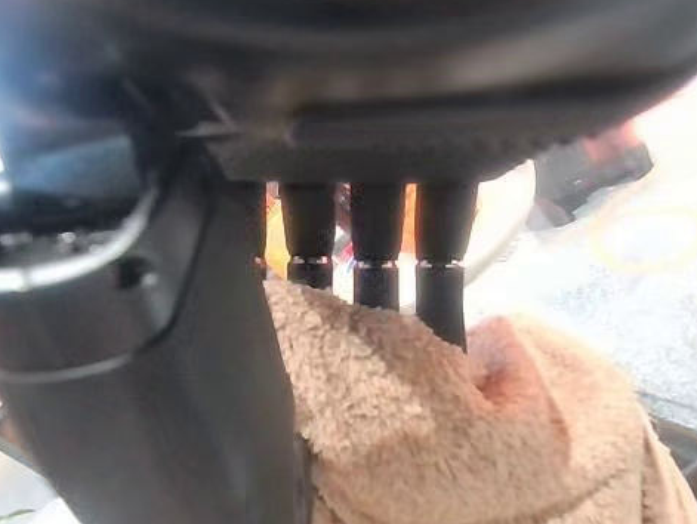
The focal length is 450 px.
Prompt: Give the depth of the spot at pixel column 549, row 489 relative to the camera. No need to be exact.
Response: Roughly 9 centimeters from the viewpoint.

Prompt: From this vantage point, how far off is the spot at pixel column 119, row 401? No need to be exact.
Response: 5 centimeters or so.

Prompt: Compute the depth of the spot at pixel column 268, row 36 in camera coordinates. No need to be exact.
Response: Somewhere near 5 centimeters.

